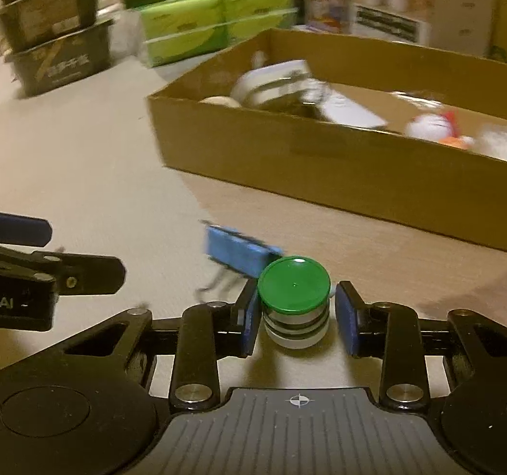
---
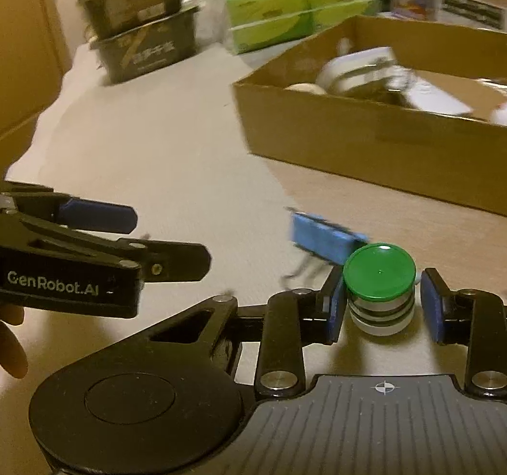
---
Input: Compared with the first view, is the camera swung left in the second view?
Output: yes
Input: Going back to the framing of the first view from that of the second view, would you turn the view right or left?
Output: right
